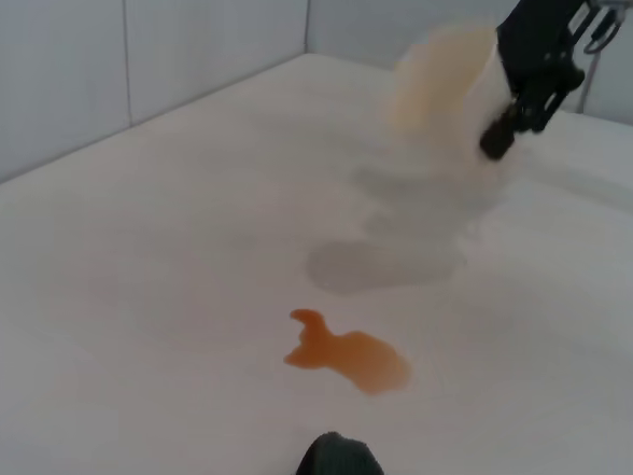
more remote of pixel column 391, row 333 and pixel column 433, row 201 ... Pixel column 433, row 201.
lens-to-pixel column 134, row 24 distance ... 616mm.
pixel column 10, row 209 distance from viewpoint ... 504mm.
